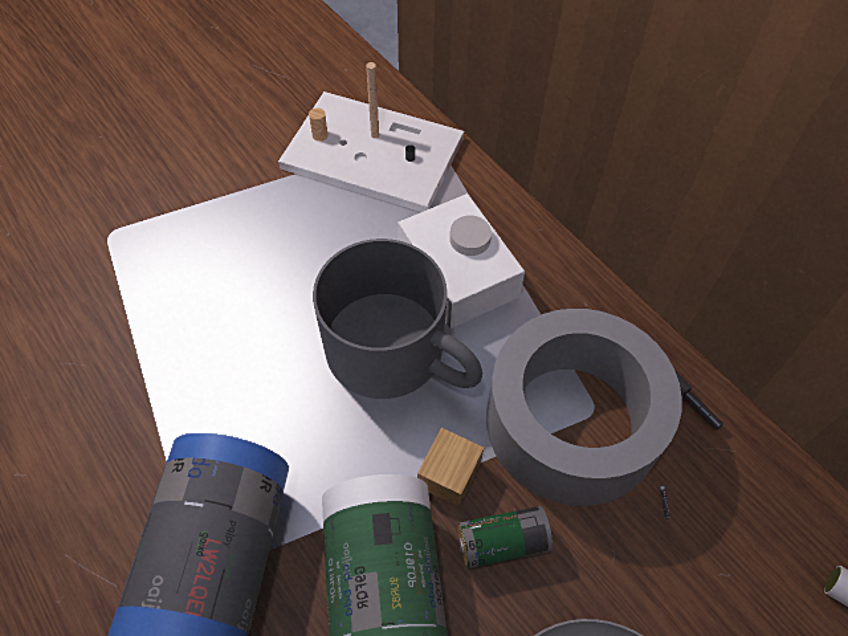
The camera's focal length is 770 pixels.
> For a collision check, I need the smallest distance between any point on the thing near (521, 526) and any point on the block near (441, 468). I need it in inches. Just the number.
0.5
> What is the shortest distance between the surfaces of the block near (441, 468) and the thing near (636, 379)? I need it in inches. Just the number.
0.4
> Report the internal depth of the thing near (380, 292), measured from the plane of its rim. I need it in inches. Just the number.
2.4
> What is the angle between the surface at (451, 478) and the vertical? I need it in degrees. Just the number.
89
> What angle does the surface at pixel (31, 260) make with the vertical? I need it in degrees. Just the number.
90
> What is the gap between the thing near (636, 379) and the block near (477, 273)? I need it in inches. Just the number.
1.7
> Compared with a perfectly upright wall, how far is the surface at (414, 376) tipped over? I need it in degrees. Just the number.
1
